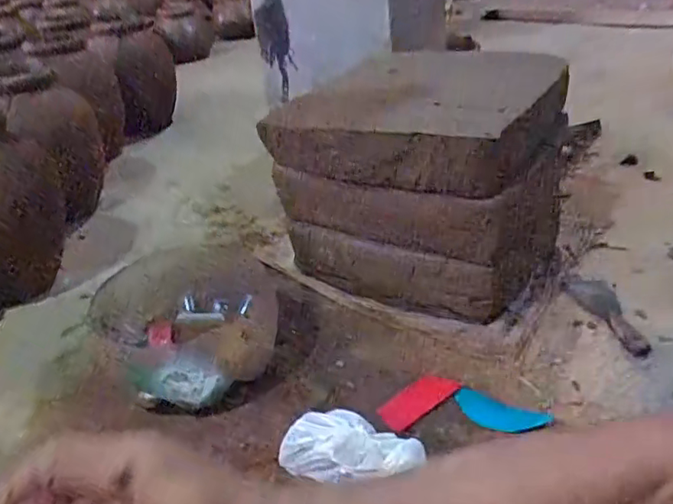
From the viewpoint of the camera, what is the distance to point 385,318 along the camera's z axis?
874mm

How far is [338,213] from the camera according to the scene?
868 mm

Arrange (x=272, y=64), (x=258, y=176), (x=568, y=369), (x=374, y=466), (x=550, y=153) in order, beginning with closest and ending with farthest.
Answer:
(x=374, y=466), (x=568, y=369), (x=550, y=153), (x=272, y=64), (x=258, y=176)

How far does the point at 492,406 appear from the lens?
2.313 ft

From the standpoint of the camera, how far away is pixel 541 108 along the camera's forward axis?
0.882 meters

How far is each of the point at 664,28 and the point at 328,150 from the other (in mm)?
2036

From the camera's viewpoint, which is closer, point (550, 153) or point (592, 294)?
point (592, 294)

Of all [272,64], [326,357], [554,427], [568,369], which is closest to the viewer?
[554,427]

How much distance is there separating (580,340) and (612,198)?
396 mm

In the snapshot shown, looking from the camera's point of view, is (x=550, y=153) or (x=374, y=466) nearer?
(x=374, y=466)

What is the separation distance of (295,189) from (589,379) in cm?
49.2

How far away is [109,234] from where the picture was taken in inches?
51.76

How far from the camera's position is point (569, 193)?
111.1 cm

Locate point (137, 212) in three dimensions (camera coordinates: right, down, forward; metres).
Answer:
(-0.446, -0.088, 1.294)

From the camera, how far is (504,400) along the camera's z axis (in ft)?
2.415

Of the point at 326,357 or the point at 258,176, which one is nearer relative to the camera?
the point at 326,357

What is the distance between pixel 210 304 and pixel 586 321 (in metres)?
0.557

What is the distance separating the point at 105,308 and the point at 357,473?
469mm

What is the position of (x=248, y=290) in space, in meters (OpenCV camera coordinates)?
(-0.136, 0.059, 0.891)

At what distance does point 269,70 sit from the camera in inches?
60.98

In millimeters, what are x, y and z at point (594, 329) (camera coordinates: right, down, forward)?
(359, 108, 805)

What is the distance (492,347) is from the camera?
806 mm

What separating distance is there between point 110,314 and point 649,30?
2260 mm
